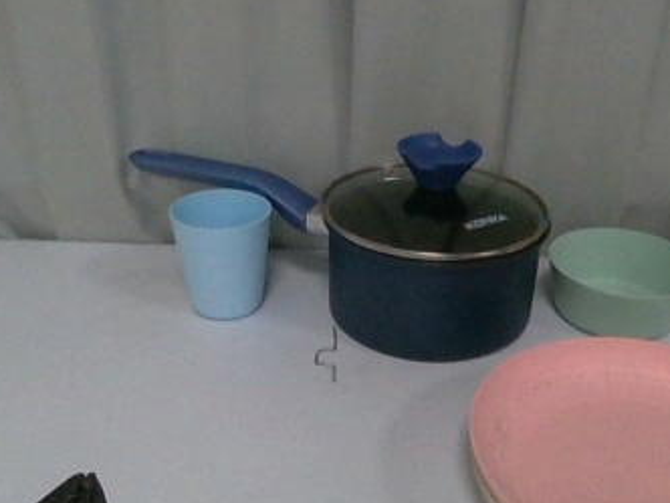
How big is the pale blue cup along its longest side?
10.2 centimetres.
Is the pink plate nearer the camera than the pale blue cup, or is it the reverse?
The pink plate.
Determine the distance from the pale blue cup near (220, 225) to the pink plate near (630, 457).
34.5 centimetres.
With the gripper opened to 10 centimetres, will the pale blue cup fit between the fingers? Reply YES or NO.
YES.
